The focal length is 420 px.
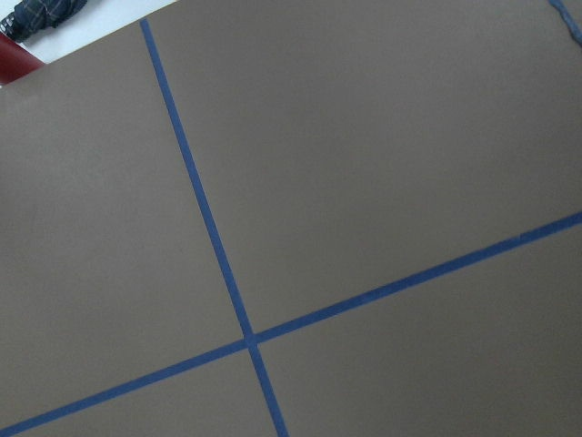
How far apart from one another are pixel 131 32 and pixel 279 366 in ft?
1.366

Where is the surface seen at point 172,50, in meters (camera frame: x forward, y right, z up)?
(0.486, -0.137, 0.196)

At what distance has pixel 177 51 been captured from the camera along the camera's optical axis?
485 mm

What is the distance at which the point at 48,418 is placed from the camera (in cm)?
43.9

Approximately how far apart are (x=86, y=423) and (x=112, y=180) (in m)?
0.255

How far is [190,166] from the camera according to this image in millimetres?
456

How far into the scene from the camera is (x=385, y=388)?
1.249ft

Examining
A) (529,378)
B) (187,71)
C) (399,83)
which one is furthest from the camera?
(187,71)

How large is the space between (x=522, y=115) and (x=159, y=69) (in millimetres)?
386

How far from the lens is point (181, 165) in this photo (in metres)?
0.459

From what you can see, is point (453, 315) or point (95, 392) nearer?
point (453, 315)

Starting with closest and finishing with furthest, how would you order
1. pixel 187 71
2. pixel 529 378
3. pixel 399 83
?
1. pixel 529 378
2. pixel 399 83
3. pixel 187 71

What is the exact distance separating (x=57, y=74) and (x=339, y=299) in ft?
1.411

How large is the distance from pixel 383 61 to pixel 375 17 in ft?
0.168

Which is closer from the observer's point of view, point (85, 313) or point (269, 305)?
point (269, 305)

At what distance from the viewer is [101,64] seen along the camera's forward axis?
0.502m

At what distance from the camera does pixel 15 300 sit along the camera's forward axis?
469 millimetres

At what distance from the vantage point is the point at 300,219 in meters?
0.423

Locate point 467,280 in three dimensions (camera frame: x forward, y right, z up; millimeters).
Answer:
(382, 159, -54)

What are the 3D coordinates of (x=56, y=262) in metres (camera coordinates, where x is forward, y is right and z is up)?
(0.468, -0.260, -0.046)

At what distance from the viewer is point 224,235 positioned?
43.6 cm

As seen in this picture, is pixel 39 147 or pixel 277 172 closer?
pixel 277 172

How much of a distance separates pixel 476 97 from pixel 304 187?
0.616 ft
